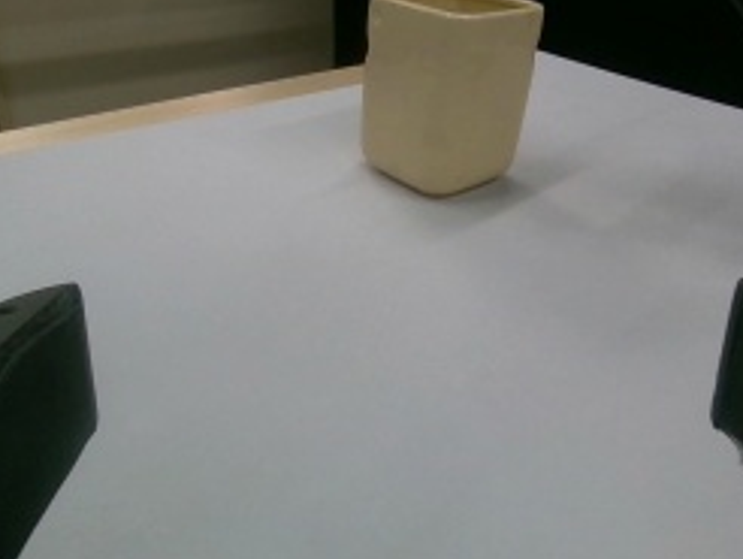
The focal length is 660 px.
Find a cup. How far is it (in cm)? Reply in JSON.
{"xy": [451, 31], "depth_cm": 35.0}
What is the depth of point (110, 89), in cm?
156.2
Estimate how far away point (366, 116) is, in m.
0.42
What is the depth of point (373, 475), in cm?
22.4
